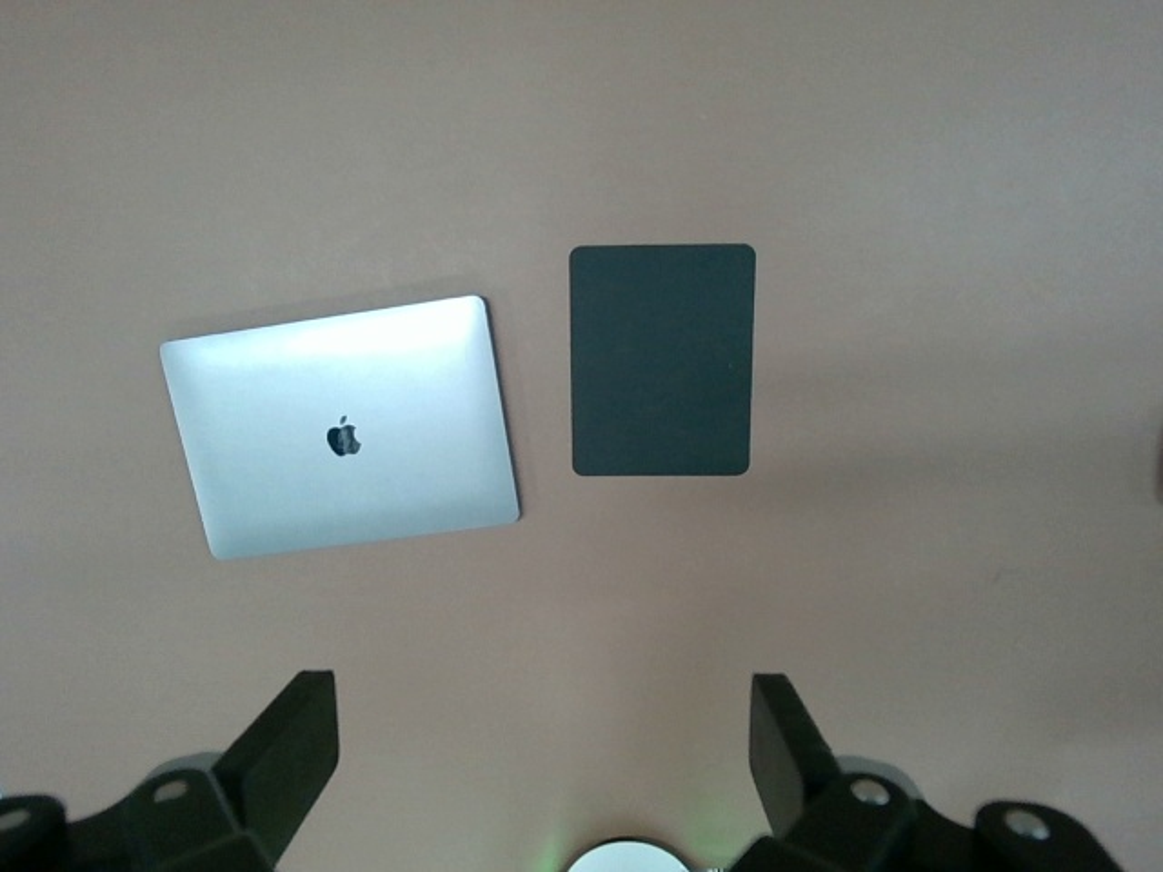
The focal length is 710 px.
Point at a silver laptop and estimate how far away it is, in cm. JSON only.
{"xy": [346, 427], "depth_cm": 65.3}
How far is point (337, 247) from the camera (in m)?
0.629
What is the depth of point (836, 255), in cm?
62.1
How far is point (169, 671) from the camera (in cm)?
71.0
